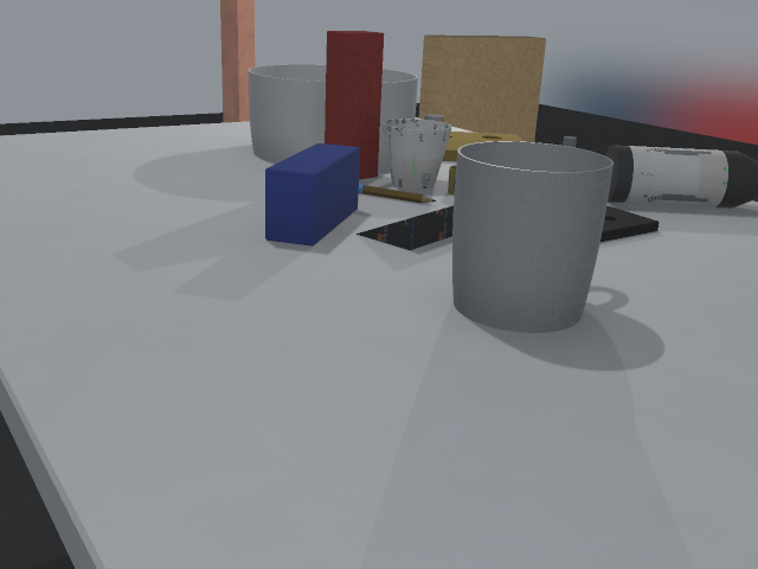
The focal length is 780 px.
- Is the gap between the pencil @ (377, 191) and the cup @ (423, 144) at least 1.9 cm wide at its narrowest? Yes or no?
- yes
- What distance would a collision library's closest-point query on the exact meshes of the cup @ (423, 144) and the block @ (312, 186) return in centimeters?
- 9.0 cm
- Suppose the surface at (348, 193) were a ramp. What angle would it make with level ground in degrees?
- 90°
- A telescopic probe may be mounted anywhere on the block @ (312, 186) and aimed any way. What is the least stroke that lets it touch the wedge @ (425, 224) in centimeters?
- 2.0 cm
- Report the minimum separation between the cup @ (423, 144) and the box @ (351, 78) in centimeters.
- 0.9 cm
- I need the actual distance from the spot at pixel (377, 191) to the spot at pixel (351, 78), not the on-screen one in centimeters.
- 12.1 cm
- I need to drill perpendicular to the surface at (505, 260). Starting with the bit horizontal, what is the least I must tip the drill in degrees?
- 3°
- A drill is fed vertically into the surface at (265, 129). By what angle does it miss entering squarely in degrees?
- 86°
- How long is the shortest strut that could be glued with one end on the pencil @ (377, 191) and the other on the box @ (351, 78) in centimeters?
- 4.4 cm
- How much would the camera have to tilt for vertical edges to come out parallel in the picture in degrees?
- 21°
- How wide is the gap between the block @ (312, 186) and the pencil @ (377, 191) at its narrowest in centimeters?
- 5.2 cm
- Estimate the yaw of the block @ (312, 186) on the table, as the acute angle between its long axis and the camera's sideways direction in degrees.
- 75°
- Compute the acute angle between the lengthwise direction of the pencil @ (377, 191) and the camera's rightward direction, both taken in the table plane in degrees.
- 26°
